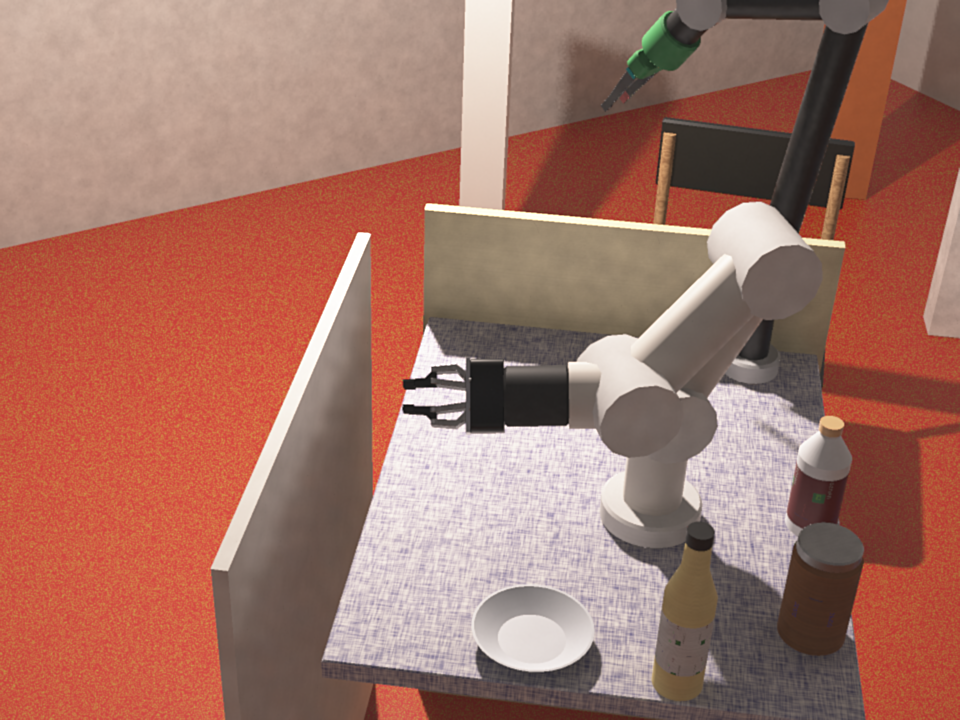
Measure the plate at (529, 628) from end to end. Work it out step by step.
Real span ≈ 14.5 cm
Endpoints: (472, 628), (593, 628)
Span in pixels = 593 - 472 = 121 px
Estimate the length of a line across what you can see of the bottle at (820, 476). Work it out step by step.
Real span ≈ 6.7 cm
Endpoints: (794, 471), (846, 482)
Span in pixels = √((846 - 794)² + (482 - 471)²) = 53 px
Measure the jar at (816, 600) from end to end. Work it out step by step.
Real span ≈ 16.2 cm
Endpoints: (804, 653), (835, 524)
Span in pixels = √((835 - 804)² + (653 - 524)²) = 133 px
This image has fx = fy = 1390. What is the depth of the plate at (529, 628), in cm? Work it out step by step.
Depth = focal length · real span / span in pixels = 1390 · 14.5 / 121 = 166.6 cm
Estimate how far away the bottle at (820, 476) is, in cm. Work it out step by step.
Depth = focal length · real span / span in pixels = 1390 · 6.7 / 53 = 175.7 cm
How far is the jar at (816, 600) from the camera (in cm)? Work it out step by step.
Depth = focal length · real span / span in pixels = 1390 · 16.2 / 133 = 169.3 cm
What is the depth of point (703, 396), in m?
1.73
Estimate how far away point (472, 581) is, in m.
1.76
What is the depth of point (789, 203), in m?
1.99
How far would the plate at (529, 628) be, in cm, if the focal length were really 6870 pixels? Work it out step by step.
Depth = focal length · real span / span in pixels = 6870 · 14.5 / 121 = 823.3 cm
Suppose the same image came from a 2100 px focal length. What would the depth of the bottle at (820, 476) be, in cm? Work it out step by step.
Depth = focal length · real span / span in pixels = 2100 · 6.7 / 53 = 265.5 cm
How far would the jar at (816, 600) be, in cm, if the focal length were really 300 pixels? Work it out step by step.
Depth = focal length · real span / span in pixels = 300 · 16.2 / 133 = 36.5 cm
